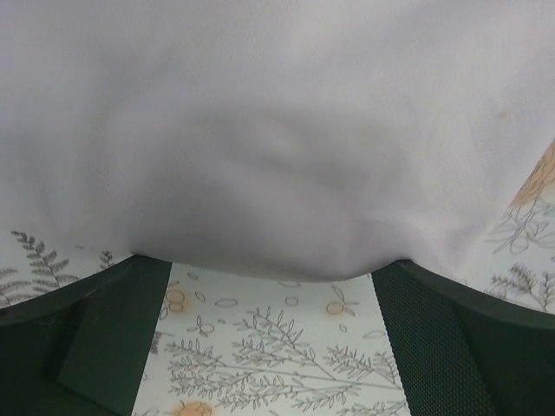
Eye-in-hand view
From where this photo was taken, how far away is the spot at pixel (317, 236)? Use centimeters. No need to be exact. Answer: 14
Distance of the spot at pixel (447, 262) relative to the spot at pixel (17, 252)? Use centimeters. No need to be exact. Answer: 19
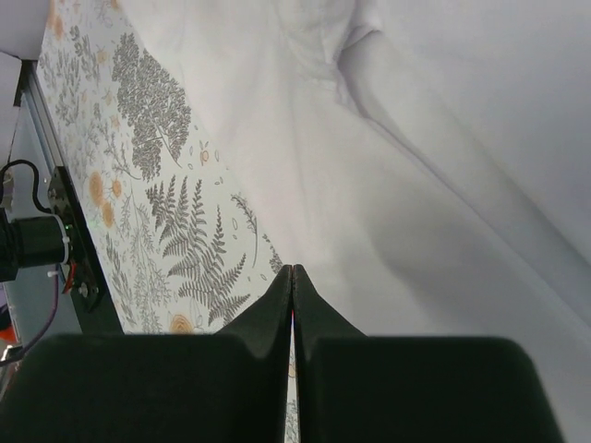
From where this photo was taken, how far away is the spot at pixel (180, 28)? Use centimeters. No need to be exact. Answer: 28
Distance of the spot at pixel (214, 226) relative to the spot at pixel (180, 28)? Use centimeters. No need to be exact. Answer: 16
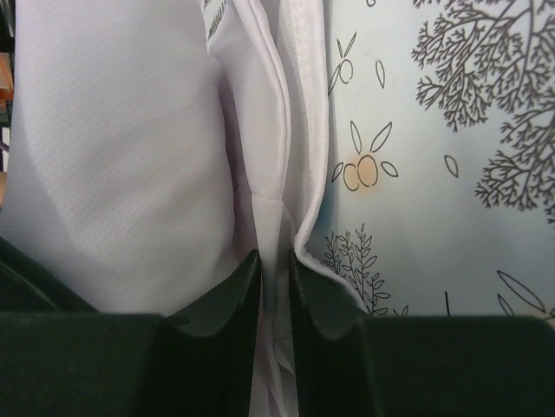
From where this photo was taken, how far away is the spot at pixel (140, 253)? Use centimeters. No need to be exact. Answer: 10
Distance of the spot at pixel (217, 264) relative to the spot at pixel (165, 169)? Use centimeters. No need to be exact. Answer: 4
